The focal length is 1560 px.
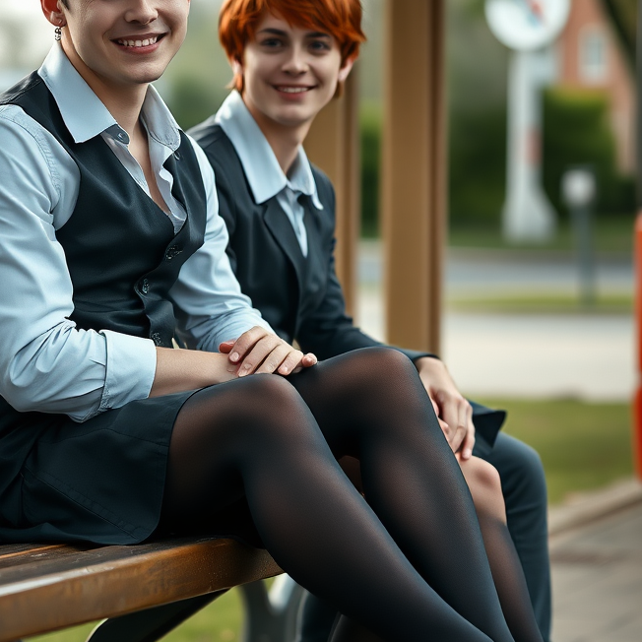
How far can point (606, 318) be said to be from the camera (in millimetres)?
21451

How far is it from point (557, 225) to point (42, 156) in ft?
135

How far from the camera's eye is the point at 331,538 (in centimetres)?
236

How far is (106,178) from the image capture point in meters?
2.68

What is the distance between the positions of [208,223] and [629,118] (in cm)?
5157

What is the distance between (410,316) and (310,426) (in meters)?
2.88

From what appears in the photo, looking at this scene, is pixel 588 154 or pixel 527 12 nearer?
pixel 527 12

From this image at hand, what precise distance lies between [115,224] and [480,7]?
2236cm

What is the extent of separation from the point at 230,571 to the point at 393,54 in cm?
302

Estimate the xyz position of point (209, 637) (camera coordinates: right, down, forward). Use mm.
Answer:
(-335, 946, 4678)

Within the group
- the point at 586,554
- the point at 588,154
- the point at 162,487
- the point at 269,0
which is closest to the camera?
the point at 162,487

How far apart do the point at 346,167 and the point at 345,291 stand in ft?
1.20

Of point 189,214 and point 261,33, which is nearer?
point 189,214

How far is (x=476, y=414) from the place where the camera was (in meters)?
3.24

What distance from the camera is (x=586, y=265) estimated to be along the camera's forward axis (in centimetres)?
2370

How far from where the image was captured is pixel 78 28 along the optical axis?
2709 mm

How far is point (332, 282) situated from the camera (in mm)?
3651

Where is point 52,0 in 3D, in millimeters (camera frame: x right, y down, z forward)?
(-482, -576, 2772)

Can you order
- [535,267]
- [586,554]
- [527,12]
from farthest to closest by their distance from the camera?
[535,267] > [527,12] > [586,554]

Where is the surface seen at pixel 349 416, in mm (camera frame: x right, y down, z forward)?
(47, 161, 2648)

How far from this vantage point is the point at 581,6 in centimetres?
5993

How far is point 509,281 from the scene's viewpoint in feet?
101

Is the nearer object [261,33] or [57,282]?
[57,282]
